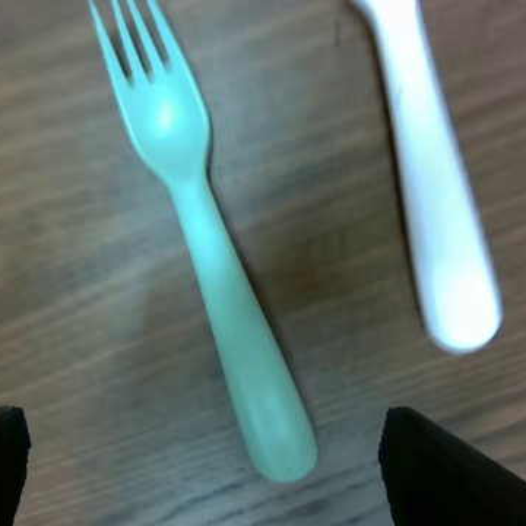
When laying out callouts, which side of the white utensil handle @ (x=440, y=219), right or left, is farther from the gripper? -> Right
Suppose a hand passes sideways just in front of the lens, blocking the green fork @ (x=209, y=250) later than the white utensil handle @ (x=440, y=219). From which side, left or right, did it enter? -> Right
